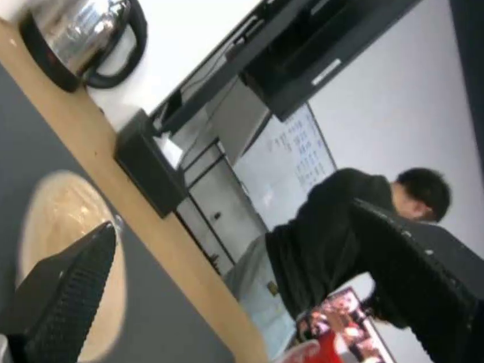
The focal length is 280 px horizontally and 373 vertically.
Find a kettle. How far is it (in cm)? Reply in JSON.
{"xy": [74, 25], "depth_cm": 56.9}
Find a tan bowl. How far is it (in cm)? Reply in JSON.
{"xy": [67, 208], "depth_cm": 39.1}
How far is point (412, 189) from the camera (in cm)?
119.4
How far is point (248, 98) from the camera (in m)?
1.760
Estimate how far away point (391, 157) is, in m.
2.842
